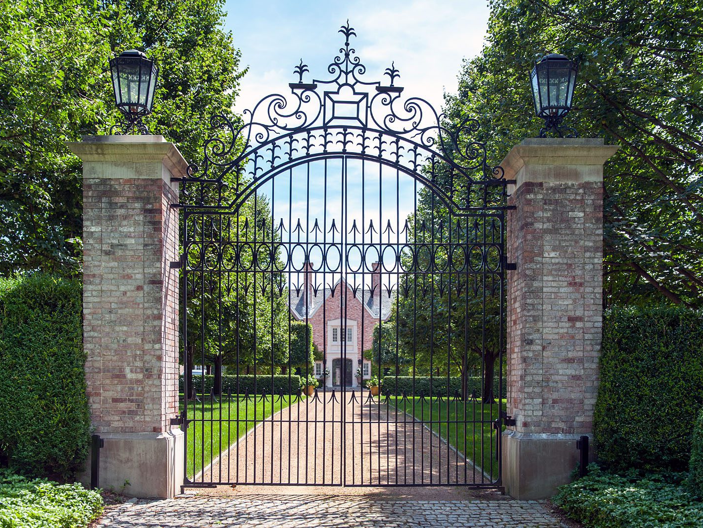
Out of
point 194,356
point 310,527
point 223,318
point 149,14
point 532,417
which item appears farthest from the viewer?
point 194,356

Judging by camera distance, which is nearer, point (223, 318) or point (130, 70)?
point (130, 70)

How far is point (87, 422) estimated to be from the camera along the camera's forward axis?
6735 millimetres

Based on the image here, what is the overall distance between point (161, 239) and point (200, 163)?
21.9 ft

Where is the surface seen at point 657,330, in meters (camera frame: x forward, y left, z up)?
(6.84, -3.41, -0.74)

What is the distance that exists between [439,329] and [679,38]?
1123cm

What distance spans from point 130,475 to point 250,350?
16.1 m

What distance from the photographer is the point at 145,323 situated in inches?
272

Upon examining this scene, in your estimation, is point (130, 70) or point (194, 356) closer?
point (130, 70)

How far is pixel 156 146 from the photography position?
22.6 ft

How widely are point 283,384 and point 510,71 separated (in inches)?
875

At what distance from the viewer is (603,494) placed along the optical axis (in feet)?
19.6

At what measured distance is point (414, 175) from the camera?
762 cm

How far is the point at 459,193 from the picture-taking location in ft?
41.0

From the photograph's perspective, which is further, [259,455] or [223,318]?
[223,318]

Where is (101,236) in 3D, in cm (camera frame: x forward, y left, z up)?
(695, 289, 32)

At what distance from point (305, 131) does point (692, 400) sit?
5411 millimetres

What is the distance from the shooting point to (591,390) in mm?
7037

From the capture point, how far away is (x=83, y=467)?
6792 mm

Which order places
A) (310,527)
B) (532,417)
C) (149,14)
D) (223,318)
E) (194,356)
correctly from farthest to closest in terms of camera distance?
(194,356) > (223,318) > (149,14) > (532,417) > (310,527)

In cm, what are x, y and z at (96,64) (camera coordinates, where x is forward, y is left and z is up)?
(1031, 437, 342)

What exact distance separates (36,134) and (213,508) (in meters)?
6.68

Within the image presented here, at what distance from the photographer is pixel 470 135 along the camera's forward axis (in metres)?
13.3
